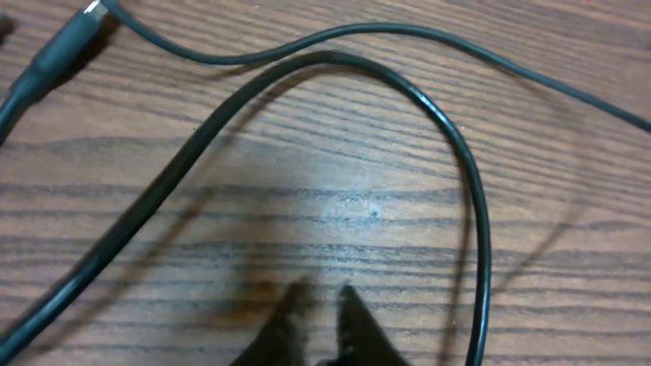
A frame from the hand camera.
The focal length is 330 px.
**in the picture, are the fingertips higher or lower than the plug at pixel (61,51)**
In the picture, the fingertips appear lower than the plug at pixel (61,51).

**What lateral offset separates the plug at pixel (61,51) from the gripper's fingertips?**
0.093 meters to the left, approximately.

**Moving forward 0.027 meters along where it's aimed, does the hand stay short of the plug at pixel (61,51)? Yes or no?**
Yes.

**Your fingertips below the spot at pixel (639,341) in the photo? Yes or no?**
No.

